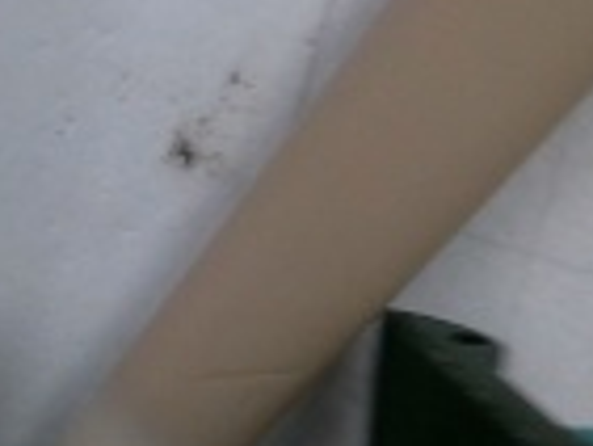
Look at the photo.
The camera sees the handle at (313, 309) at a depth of 9.3 cm.
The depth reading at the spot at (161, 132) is 10.4 cm.
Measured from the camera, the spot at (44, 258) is 10.0 cm away.
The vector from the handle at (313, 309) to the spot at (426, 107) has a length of 2.2 cm.
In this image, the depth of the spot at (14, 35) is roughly 10.1 cm.
